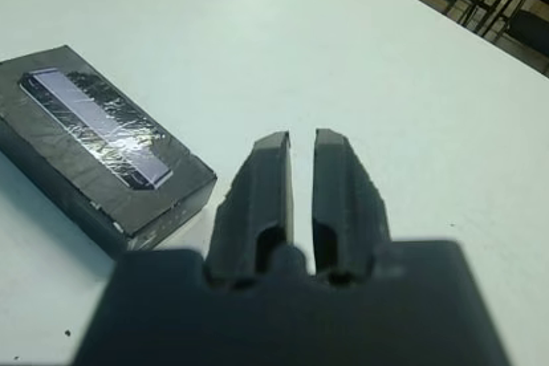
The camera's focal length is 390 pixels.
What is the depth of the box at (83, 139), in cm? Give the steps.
Physical span ~ 12.1 cm
Endpoints: (2, 62), (176, 228)
Apparent span = sqrt((176 - 2)**2 + (228 - 62)**2) = 240 px
Depth = focal length * physical span / apparent span = 390 * 12.1 / 240 = 19.7 cm
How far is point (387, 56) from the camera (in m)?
0.425
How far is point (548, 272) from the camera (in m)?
0.268
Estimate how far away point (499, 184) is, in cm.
32.3
